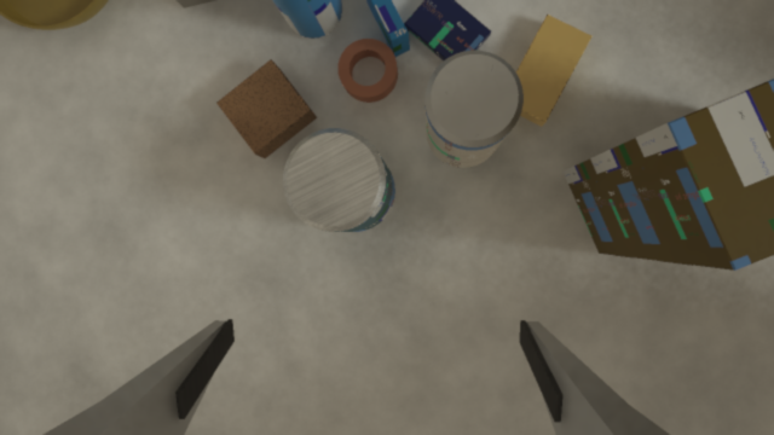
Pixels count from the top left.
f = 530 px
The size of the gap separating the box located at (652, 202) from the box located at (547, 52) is 0.04 metres.
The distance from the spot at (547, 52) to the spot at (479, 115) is 0.15 metres.
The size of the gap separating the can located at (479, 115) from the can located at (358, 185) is 0.04 metres.
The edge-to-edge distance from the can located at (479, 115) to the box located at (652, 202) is 0.06 metres.
